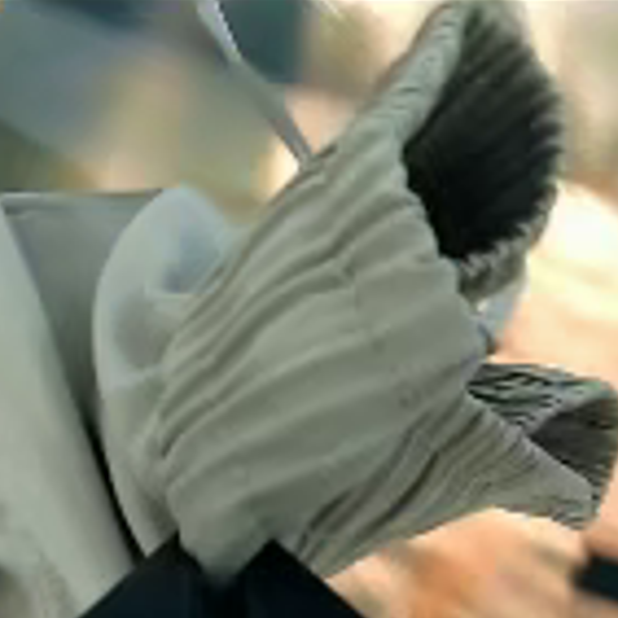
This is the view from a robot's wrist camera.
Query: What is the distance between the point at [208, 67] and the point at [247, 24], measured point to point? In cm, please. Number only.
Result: 2.5
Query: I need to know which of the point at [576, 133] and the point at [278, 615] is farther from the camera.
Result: point at [576, 133]
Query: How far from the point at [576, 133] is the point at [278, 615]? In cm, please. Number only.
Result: 34.8
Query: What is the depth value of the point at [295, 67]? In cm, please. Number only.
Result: 45.0
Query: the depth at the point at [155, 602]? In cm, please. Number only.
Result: 12.6
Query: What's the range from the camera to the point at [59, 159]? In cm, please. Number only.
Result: 46.1
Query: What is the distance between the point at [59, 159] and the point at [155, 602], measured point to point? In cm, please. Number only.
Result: 36.4
